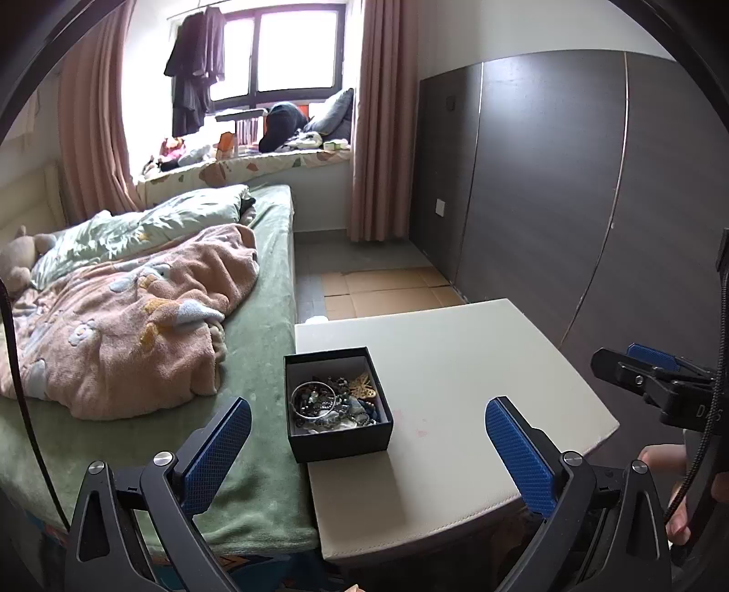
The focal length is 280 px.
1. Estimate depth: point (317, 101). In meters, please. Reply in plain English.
From the lens, point (317, 101) is about 1.982 m away.
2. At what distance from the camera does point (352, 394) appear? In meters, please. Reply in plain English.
Point (352, 394) is at a depth of 0.325 m.
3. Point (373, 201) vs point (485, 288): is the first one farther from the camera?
yes
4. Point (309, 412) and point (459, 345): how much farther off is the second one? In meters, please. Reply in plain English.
Taking point (309, 412) as the reference, point (459, 345) is farther away by 0.147 m.
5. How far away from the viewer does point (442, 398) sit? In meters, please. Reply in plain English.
Point (442, 398) lies at roughly 0.355 m from the camera.
